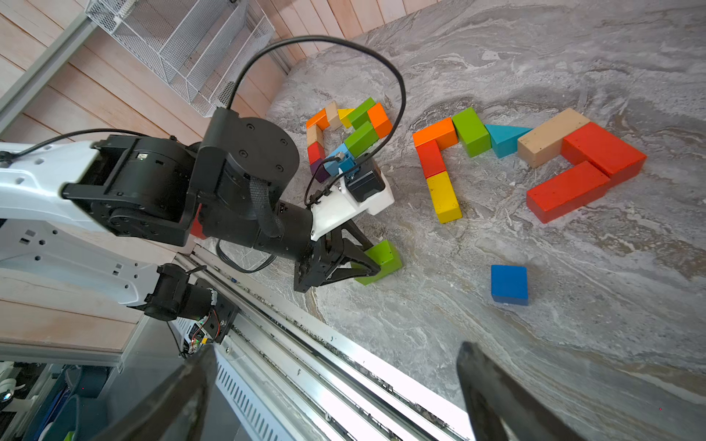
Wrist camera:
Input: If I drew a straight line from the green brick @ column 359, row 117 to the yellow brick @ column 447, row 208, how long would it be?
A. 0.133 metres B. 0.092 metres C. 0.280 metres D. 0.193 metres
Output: C
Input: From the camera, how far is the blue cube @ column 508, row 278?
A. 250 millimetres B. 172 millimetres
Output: A
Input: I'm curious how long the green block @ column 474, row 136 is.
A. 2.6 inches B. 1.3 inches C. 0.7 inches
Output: A
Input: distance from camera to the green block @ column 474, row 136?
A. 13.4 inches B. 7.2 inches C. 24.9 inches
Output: A
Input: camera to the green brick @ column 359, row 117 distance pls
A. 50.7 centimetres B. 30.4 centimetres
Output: A
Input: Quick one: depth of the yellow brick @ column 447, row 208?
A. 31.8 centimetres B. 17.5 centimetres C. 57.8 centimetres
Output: A
